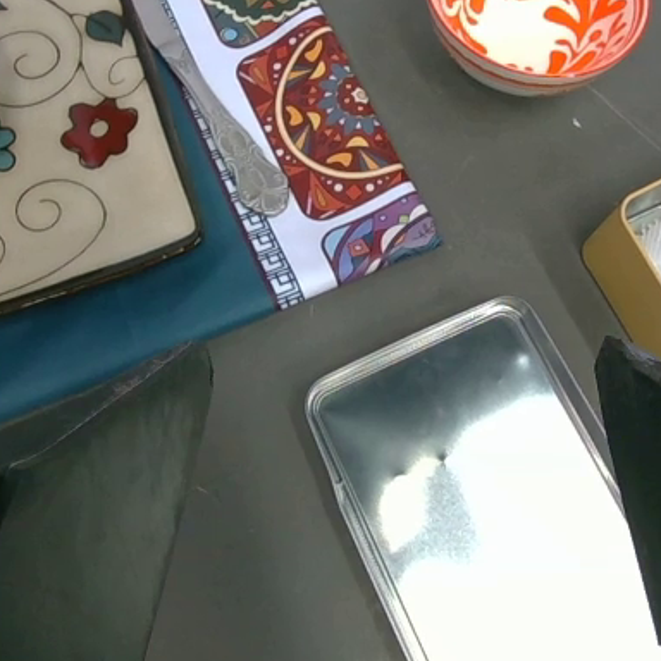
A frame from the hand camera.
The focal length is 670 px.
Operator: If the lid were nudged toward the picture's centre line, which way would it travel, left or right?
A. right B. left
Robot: B
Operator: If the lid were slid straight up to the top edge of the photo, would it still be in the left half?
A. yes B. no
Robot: B
